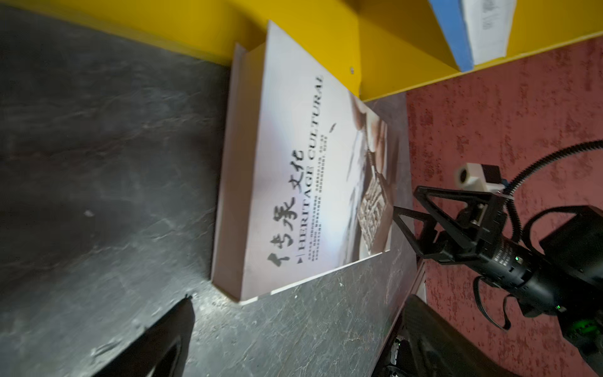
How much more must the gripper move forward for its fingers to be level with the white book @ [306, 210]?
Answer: Approximately 0.09 meters.
